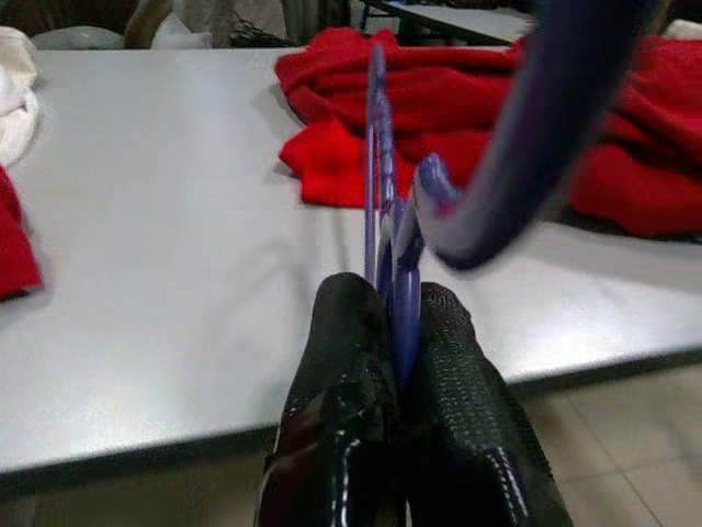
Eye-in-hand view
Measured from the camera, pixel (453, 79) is 29 cm away.
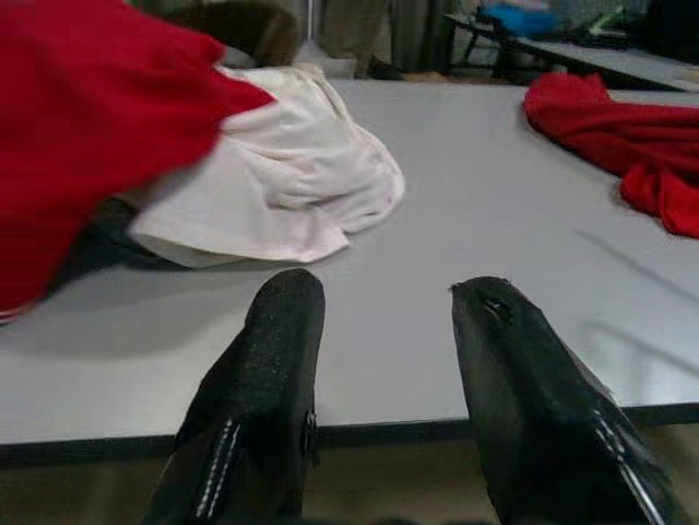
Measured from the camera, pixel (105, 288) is 24 cm away.
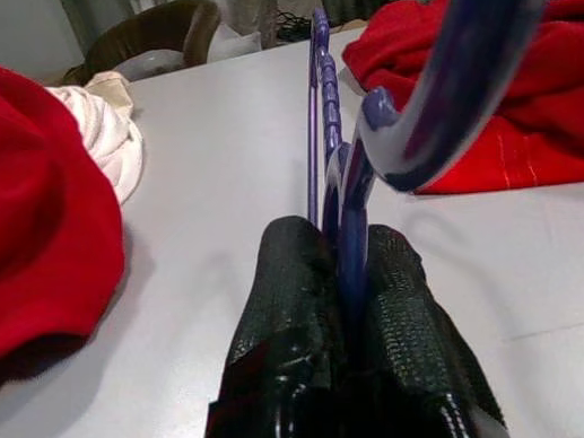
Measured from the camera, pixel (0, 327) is 19 cm away.
